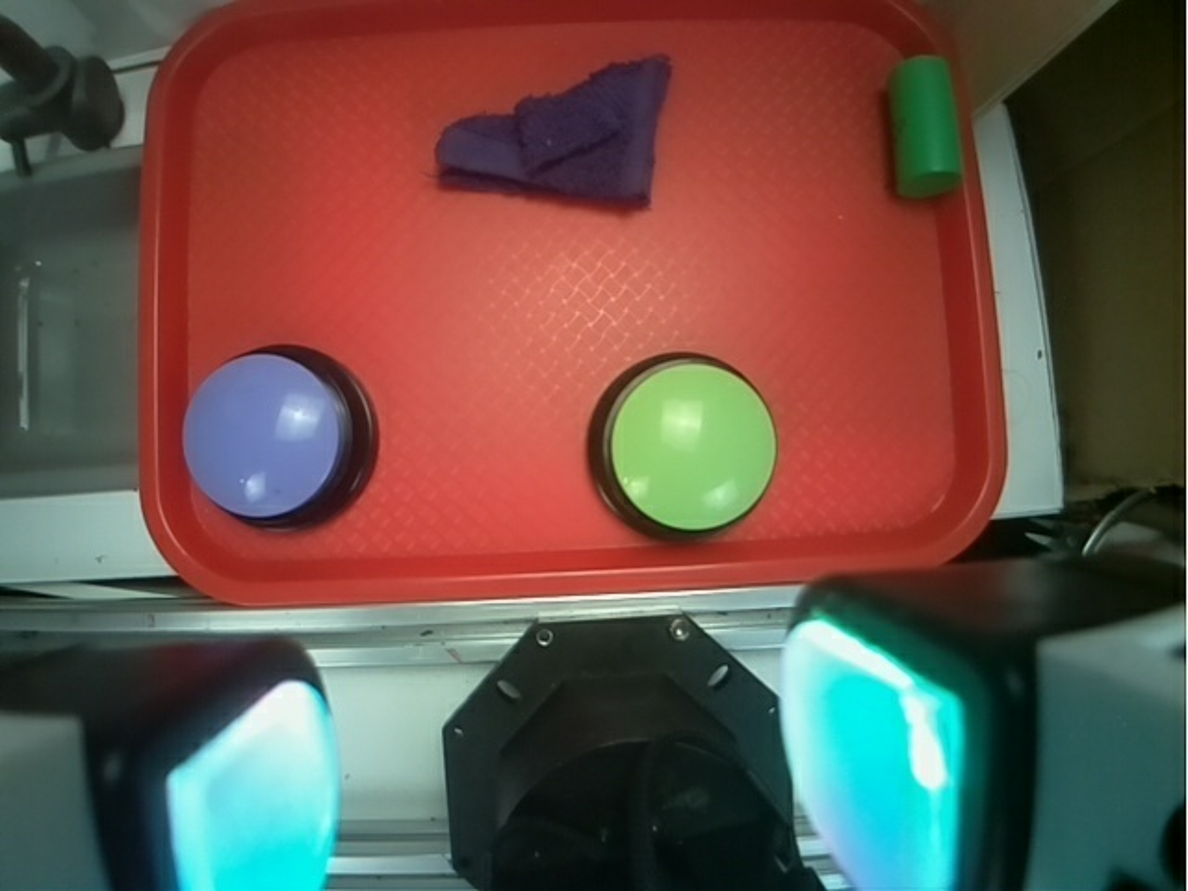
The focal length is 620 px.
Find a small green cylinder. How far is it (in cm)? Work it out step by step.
Position in the image: (923, 127)
Opposite edges: (892, 129), (959, 123)
Apparent size = sqrt((959 - 892)^2 + (129 - 123)^2) = 67 px
Real size: about 3.1 cm
Depth = focal length * real size / apparent size = 620 * 3.1 / 67 = 28.7 cm
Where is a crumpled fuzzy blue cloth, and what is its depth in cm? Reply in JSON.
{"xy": [557, 149], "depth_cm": 28.3}
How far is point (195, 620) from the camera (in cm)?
29.2
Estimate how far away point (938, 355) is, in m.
0.30
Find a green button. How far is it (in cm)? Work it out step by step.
Position in the image: (693, 446)
Opposite edges: (654, 370), (731, 523)
Apparent size = sqrt((731 - 654)^2 + (523 - 370)^2) = 171 px
Real size: about 7.4 cm
Depth = focal length * real size / apparent size = 620 * 7.4 / 171 = 26.8 cm
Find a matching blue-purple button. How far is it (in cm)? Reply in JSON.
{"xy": [270, 435], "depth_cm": 26.2}
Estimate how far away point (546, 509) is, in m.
0.30
